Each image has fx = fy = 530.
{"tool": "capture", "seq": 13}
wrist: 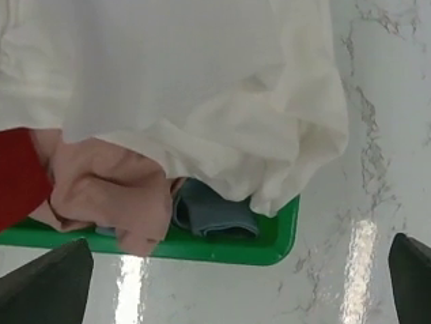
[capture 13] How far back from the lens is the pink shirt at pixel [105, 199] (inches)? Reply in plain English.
Roughly 11.8 in.
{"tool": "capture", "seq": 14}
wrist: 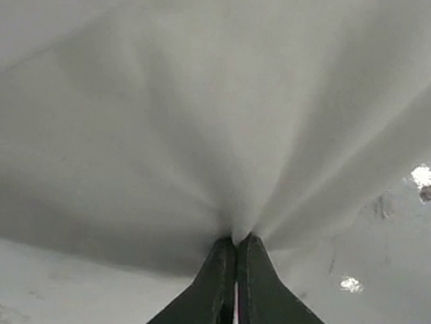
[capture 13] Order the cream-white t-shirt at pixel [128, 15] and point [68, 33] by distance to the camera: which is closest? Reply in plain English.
The nearer one is the cream-white t-shirt at pixel [128, 15].
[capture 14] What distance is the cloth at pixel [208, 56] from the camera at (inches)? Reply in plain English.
Its depth is about 4.5 in.
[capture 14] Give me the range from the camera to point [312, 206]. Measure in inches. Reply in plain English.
It's roughly 5.8 in from the lens.
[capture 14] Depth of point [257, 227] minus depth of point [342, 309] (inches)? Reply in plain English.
Close to -1.4 in.
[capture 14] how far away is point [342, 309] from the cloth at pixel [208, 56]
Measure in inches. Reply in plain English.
It's about 4.4 in.
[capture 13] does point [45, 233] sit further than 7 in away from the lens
yes
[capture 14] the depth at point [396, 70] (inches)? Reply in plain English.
Looks like 4.9 in.
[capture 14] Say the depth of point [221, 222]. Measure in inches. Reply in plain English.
5.7 in from the camera.
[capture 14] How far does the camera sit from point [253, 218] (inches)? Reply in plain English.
Estimated at 5.7 in.
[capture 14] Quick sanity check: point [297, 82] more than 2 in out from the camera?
yes
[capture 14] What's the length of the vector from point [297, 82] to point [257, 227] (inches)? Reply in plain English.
Looks like 1.8 in.
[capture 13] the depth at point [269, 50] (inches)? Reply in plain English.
8.9 in.
